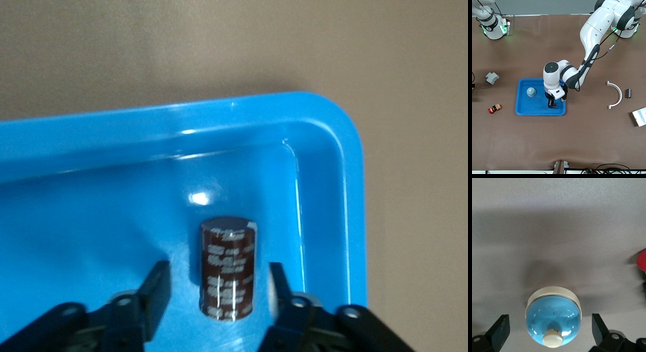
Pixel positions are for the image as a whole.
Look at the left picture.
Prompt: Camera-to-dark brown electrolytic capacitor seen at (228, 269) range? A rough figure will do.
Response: The dark brown electrolytic capacitor seen at (228, 269) sits about 14 cm away.

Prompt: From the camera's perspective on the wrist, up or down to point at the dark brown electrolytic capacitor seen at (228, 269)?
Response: Go up.

